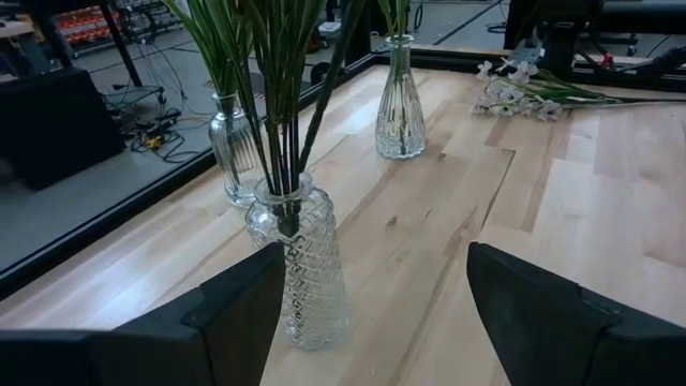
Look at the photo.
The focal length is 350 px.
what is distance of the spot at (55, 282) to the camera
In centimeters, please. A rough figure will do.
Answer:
34
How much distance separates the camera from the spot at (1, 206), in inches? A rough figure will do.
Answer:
80
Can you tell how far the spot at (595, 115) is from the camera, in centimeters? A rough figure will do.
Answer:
51
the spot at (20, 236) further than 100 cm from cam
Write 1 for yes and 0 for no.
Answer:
1
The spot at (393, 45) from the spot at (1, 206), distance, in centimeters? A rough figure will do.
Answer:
266
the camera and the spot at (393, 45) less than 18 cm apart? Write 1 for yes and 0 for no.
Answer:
0
